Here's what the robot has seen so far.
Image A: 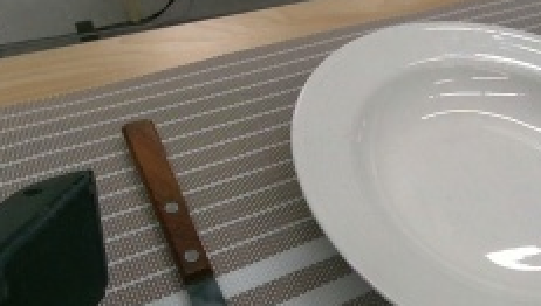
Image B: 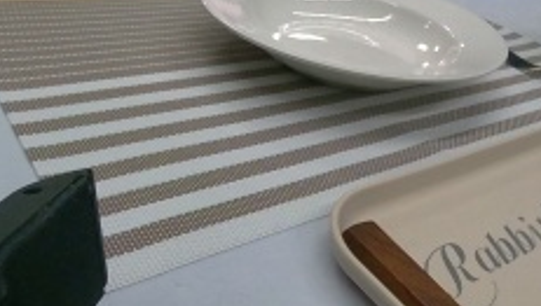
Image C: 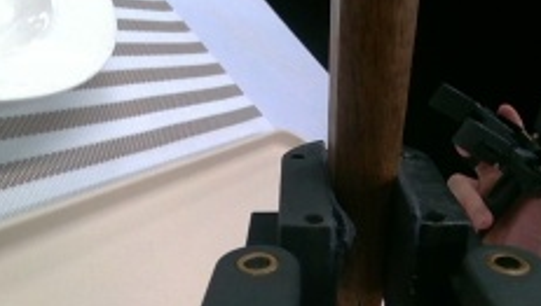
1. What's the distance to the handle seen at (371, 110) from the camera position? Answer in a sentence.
The handle seen at (371, 110) has a depth from the camera of 83 millimeters.
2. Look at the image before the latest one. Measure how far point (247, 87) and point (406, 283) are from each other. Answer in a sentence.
Measured in 3D, the distance from point (247, 87) to point (406, 283) is 176 millimeters.
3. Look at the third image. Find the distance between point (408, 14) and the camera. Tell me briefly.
Point (408, 14) is at a depth of 79 millimeters.
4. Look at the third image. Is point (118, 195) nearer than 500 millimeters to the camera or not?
yes
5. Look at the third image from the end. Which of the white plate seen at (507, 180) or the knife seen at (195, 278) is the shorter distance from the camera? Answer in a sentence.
Measured from the camera, the closer of the white plate seen at (507, 180) and the knife seen at (195, 278) is the knife.
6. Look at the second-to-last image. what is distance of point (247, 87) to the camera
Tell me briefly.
Point (247, 87) lies at roughly 313 millimeters from the camera.
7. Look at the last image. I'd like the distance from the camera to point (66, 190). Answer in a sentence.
As far as I can tell, point (66, 190) is 223 millimeters from the camera.
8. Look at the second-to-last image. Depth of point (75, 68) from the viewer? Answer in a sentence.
The estimated depth of point (75, 68) from the camera is 302 millimeters.
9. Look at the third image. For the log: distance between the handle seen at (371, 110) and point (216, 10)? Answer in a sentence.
The estimated distance from point (216, 10) to the handle seen at (371, 110) is 435 millimeters.
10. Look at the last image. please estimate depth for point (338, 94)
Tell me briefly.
The camera depth at point (338, 94) is 85 millimeters.
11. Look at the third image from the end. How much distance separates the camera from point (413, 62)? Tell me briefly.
The range from the camera to point (413, 62) is 287 millimeters.
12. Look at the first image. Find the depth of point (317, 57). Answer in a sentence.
From where the picture was taken, point (317, 57) is about 337 millimeters away.
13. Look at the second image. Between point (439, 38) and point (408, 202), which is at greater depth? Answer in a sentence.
Comparing point (408, 202) and point (439, 38), the more distant object is point (439, 38).
